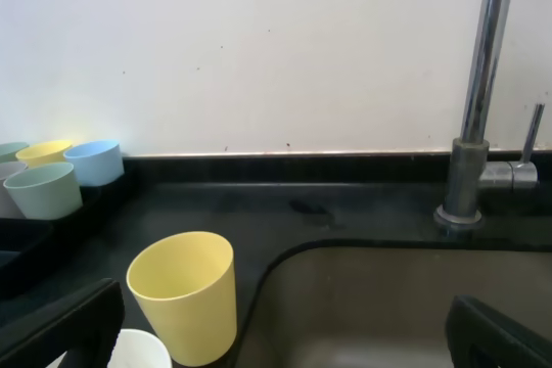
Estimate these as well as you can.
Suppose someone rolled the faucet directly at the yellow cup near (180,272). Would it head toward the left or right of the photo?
left
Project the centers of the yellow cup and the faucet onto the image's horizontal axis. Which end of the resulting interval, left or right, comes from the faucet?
right
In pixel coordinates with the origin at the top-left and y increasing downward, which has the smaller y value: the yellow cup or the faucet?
the faucet
